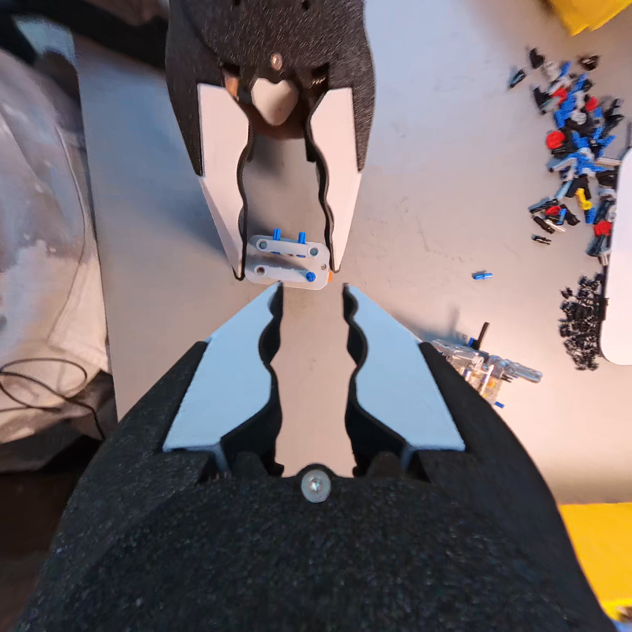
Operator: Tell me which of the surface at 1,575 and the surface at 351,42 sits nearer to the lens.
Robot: The surface at 351,42.
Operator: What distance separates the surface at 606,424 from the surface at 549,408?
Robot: Roughly 72 mm.
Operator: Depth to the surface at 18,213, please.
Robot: 177 mm or so.
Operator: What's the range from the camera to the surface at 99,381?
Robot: Roughly 273 mm.
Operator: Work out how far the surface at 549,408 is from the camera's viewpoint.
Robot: About 289 mm.
